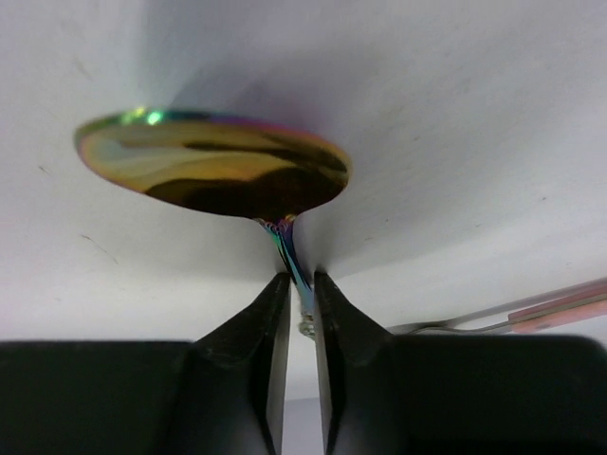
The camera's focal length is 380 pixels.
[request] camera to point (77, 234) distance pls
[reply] Approximately 4.5 inches
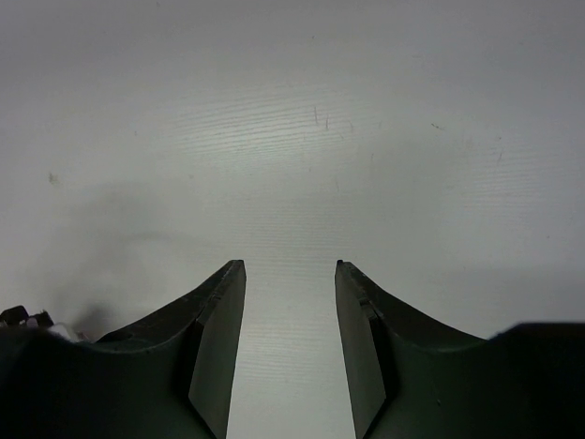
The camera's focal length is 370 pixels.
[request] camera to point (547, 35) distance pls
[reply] Approximately 10.2 inches
